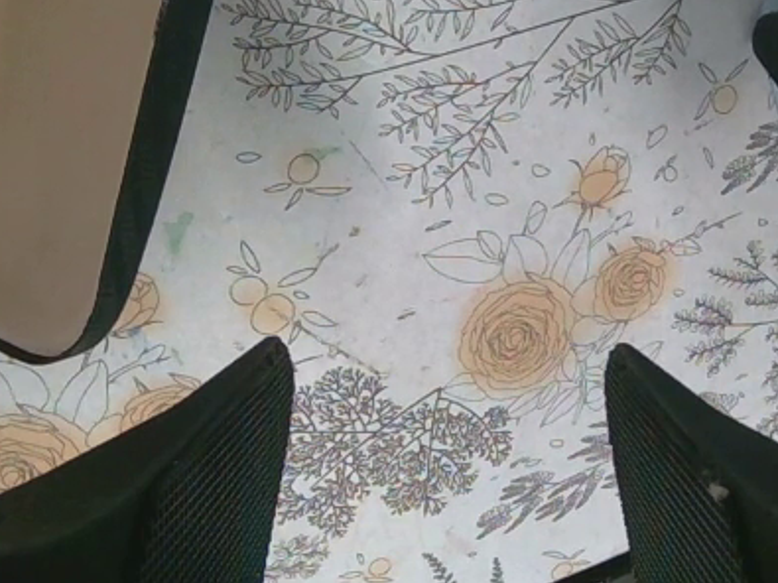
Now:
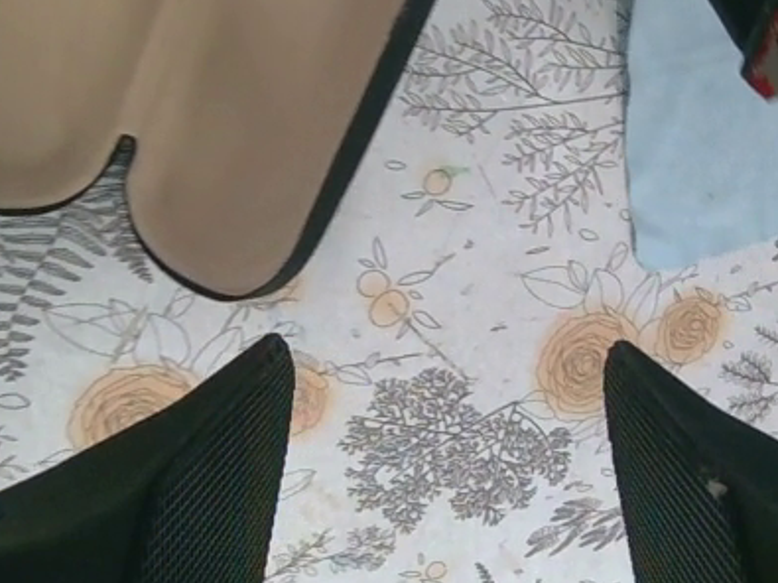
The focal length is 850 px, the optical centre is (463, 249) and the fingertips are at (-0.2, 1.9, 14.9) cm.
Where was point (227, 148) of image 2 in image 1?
[21, 179]
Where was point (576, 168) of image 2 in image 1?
[470, 127]
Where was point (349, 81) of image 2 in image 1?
[119, 99]
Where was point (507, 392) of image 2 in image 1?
[427, 380]
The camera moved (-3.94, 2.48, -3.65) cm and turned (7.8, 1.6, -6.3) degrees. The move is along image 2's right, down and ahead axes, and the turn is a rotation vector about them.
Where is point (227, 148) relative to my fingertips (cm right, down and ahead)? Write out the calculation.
In image 1: (21, 179)
Lens distortion: small
Without the rotation = (21, 179) rotated by (-7.8, -1.6, 6.3) degrees = (-3, 245)
Shift in x = -3 − 227 = -230 px
Pixels from centre = -3 − 463 = -466 px
Depth = (focal length × move right − pixels from centre × move ahead) / shift = (850 × (-3.94) − (-466) × (-3.65)) / (-230) = (-3349 − 1700.9) / (-230) = -5049.9 / (-230) = 22.0 cm
Right of the camera = (x − centre x) × depth / focal length = (227 − 463) × 22.0 / 850 = -6.1 cm
Down from the camera = (y − centre y) × depth / focal length = (148 − 249) × 22.0 / 850 = -2.6 cm
From the fingertips = (right, down, depth) − fingertips = (-6.1, -2.6, 22.0) − (-0.2, 1.9, 14.9) = (-5.9, -4.5, 7.1) cm
If I closed now, would that point be between the fingertips? no
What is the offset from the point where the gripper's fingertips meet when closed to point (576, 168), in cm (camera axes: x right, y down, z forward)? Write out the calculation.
In image 1: (470, 127)
Lens distortion: small
Without the rotation = (470, 127) rotated by (-7.8, -1.6, 6.3) degrees = (453, 244)
Shift in x = 453 − 576 = -123 px
Pixels from centre = 453 − 463 = -10 px
Depth = (focal length × move right − pixels from centre × move ahead) / shift = (850 × (-3.94) − (-10) × (-3.65)) / (-123) = (-3349 − 36.5) / (-123) = -3385.5 / (-123) = 27.5 cm
Right of the camera = (x − centre x) × depth / focal length = (576 − 463) × 27.5 / 850 = 3.7 cm
Down from the camera = (y − centre y) × depth / focal length = (168 − 249) × 27.5 / 850 = -2.6 cm
From the fingertips = (right, down, depth) − fingertips = (3.7, -2.6, 27.5) − (-0.2, 1.9, 14.9) = (3.9, -4.5, 12.6) cm
If I closed now, would that point be between the fingertips? no
